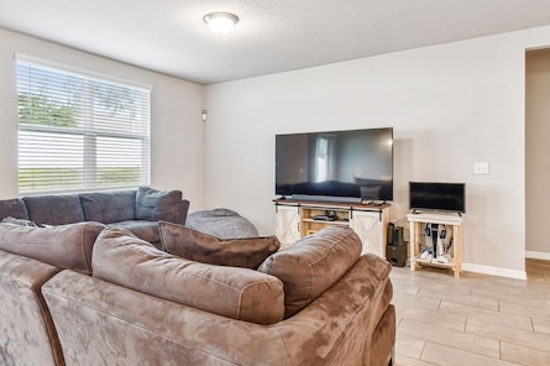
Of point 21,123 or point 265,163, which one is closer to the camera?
point 21,123

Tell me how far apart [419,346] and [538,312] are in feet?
4.37

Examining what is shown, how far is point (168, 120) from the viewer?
5404mm

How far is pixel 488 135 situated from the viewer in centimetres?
418

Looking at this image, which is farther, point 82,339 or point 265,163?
point 265,163

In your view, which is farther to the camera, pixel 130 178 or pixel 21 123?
pixel 130 178

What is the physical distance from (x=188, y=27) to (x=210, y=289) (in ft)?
9.92

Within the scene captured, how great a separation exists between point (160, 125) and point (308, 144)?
223 cm

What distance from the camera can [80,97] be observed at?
4.13m

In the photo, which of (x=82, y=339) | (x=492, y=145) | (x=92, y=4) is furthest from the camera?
(x=492, y=145)

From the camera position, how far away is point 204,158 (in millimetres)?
6139

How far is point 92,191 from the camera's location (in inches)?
171

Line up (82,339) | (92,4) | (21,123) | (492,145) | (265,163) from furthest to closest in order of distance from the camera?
(265,163) > (492,145) > (21,123) > (92,4) > (82,339)

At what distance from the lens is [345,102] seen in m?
4.92

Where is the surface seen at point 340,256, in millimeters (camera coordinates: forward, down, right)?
(1600, 309, 267)

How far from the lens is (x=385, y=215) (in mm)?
4448

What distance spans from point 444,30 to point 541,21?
84cm

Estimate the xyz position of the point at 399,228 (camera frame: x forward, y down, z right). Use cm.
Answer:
(445, 51, 142)

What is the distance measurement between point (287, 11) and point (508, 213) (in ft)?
10.2

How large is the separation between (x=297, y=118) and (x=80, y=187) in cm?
308

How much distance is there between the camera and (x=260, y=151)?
18.5ft

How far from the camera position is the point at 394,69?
15.1 ft

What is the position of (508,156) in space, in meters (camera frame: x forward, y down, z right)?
(4.11, -0.29, 2.41)
